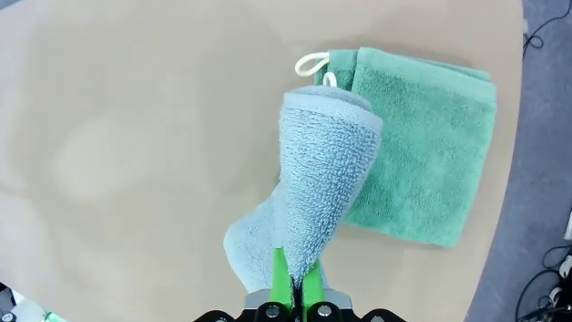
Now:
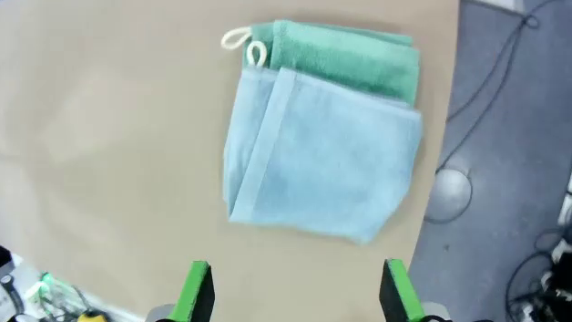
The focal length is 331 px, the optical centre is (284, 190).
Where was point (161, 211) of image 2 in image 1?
[206, 255]
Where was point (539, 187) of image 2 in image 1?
[546, 205]
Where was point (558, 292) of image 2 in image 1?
[569, 307]
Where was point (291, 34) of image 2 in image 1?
[377, 63]
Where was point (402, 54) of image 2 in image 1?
[485, 90]
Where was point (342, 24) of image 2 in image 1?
[419, 55]
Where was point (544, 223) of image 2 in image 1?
[551, 240]
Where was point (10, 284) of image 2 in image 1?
out of view
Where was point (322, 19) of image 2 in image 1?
[399, 49]
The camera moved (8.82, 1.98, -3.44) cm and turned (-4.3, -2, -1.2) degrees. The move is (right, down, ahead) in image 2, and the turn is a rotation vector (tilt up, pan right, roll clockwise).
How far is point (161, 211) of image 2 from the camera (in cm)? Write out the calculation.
Match in image 1: (206, 255)
Lens distortion: too large to triangulate
Estimated depth ≈ 44.7 cm
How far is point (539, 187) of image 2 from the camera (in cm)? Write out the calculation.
Match in image 1: (546, 205)
Lens distortion: too large to triangulate
Estimated depth ≈ 109.6 cm
